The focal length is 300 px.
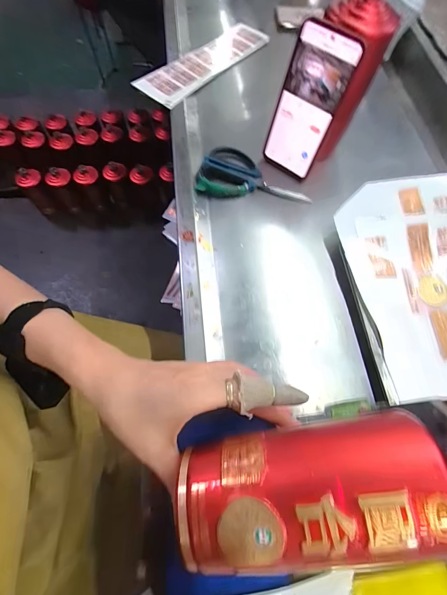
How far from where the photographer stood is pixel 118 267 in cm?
103.4

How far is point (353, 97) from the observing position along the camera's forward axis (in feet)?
1.231

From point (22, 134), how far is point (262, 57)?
86.2 centimetres

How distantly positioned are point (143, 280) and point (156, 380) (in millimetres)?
828

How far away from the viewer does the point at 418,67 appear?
1.853 ft

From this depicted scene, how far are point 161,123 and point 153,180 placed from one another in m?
0.238

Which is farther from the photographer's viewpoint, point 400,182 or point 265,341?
point 400,182

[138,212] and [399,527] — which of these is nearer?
[399,527]

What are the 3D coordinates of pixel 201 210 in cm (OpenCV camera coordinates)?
(-3.1, -12.1, 41.7)

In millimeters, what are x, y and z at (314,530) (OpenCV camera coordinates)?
(52, 132, 170)

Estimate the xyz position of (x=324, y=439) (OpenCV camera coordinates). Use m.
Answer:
(0.070, 0.099, 0.208)

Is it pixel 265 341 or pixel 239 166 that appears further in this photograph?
pixel 239 166

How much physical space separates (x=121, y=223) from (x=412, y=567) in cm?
114.3

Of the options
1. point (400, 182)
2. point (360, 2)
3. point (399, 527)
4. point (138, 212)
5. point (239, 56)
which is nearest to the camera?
point (399, 527)

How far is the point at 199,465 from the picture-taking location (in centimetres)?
21.2

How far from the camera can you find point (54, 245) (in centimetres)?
108.6

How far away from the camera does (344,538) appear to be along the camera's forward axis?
0.168m

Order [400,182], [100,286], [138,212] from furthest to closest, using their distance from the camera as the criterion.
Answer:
[138,212]
[100,286]
[400,182]

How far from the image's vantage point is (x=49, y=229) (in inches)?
43.97

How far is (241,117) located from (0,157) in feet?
2.996

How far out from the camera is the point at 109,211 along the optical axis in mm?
1103

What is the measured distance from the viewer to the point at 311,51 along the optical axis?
1.149 feet

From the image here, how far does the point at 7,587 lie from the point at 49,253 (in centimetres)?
107.3
